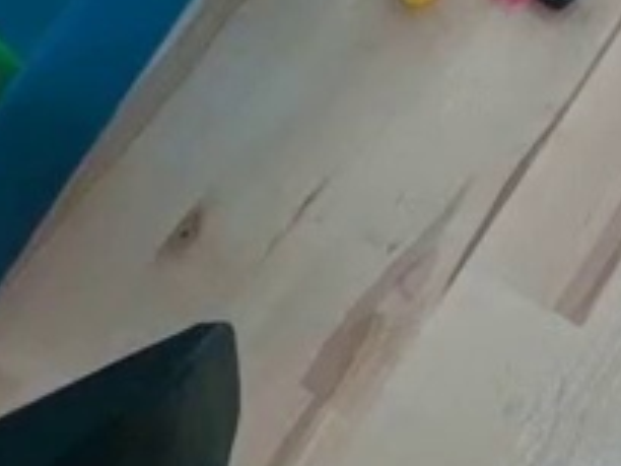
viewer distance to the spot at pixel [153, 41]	14.1 inches
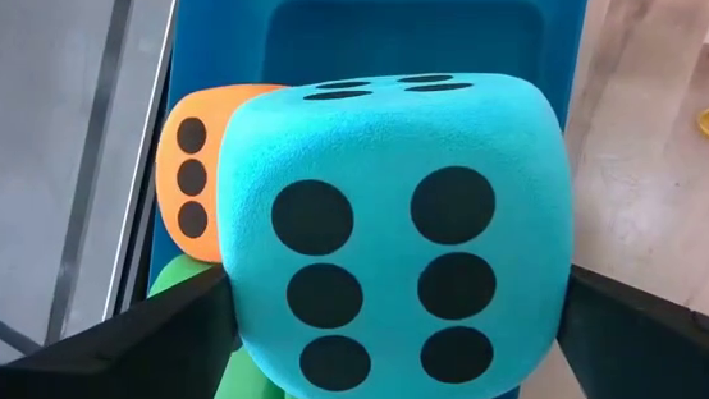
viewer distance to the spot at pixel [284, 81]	10.3 inches
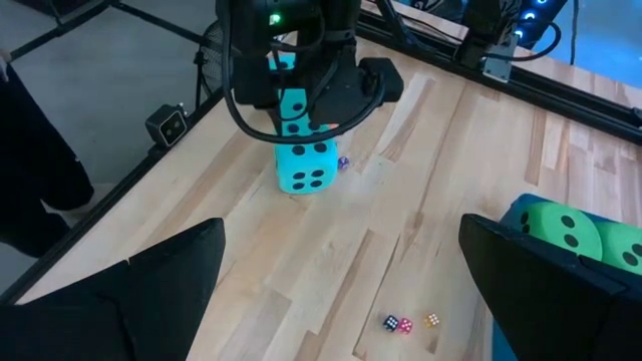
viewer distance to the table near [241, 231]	17.3 inches
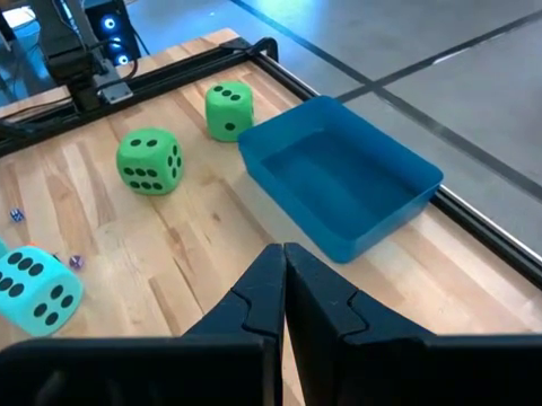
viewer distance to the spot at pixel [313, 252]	20.0 inches
